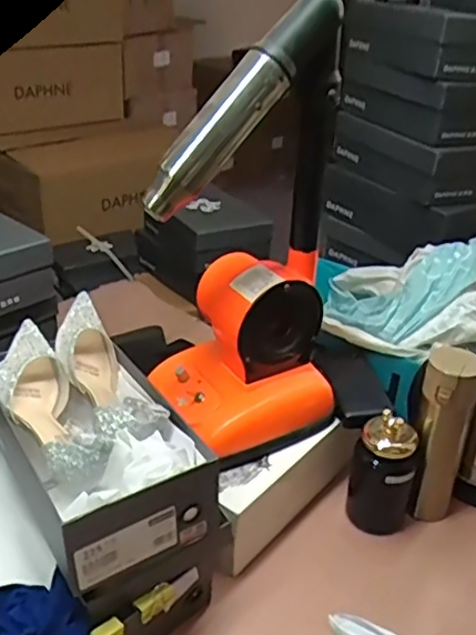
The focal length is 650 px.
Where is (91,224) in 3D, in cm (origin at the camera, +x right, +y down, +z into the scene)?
(-47.6, -30.1, 212.5)

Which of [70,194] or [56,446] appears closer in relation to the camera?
[56,446]

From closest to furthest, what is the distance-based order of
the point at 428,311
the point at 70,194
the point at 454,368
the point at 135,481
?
the point at 135,481 → the point at 454,368 → the point at 428,311 → the point at 70,194

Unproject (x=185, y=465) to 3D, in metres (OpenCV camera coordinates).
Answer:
(-0.049, 0.139, 0.611)

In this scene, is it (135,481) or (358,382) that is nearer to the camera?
(135,481)

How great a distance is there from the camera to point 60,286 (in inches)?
74.71

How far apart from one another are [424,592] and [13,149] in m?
2.226

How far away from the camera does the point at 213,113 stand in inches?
25.28

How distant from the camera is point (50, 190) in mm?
2395

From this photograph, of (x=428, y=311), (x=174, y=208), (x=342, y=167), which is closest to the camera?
(x=174, y=208)

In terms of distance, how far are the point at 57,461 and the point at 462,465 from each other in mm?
526

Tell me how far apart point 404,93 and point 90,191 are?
162.3 centimetres

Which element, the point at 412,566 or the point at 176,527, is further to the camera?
the point at 412,566

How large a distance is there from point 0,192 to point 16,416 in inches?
69.55

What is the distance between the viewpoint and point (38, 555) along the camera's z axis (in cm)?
68.2

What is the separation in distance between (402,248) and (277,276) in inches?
18.28

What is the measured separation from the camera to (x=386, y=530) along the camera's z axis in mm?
881

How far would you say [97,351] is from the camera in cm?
81.4

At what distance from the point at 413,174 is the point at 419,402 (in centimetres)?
45.0

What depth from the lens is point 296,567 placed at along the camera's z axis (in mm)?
799

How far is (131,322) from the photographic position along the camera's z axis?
1.299 metres

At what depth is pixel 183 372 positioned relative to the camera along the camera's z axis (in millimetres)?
828

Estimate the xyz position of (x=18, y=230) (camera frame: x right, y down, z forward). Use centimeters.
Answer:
(-32.8, -13.0, 97.4)
